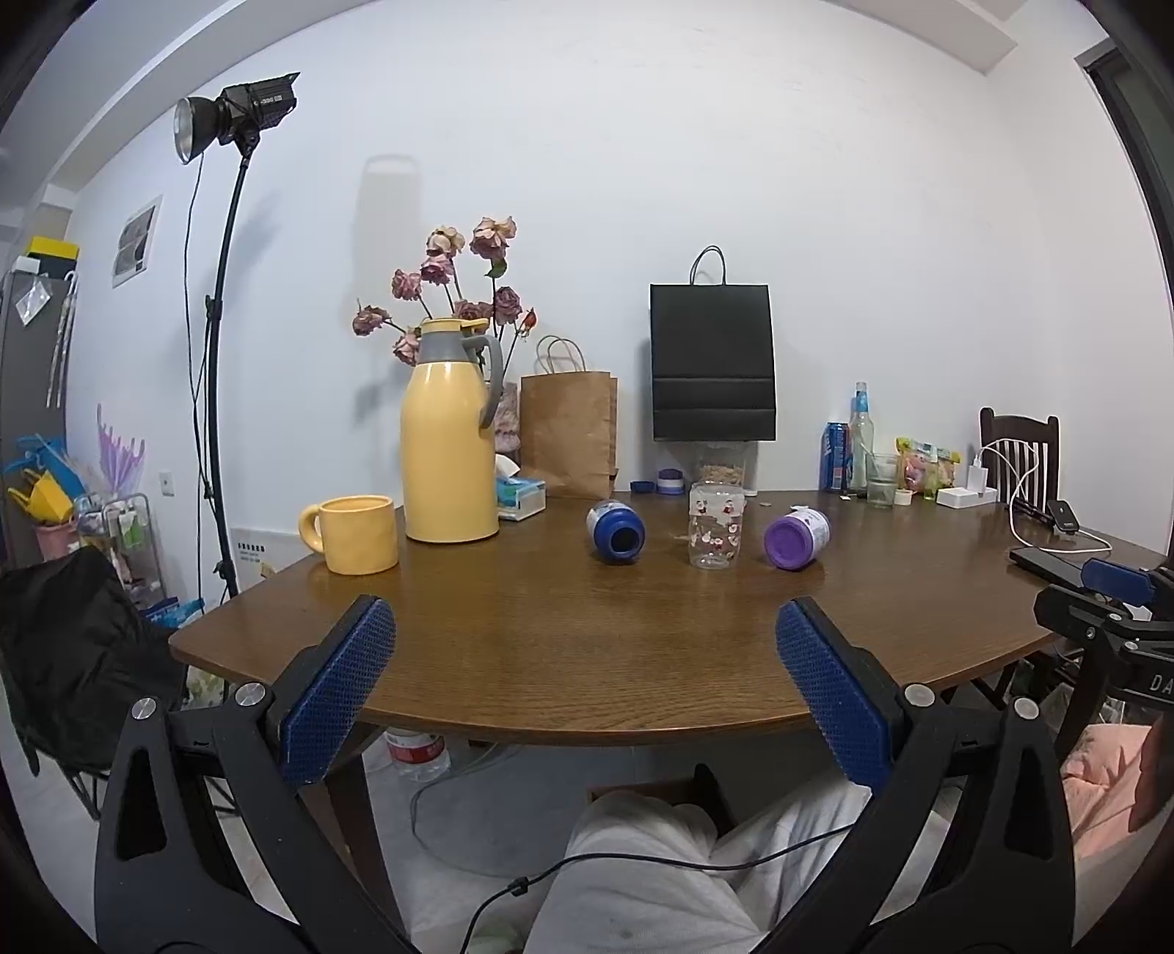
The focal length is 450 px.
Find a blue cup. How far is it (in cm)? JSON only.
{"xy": [615, 530], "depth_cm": 51.4}
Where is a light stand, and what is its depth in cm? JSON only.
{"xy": [214, 367], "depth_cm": 69.7}
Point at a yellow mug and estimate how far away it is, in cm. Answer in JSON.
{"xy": [354, 533], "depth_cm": 45.1}
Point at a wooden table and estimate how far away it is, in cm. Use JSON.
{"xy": [588, 661], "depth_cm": 31.2}
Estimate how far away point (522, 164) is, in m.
0.93
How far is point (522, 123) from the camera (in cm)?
91.3
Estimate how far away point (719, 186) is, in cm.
91.5
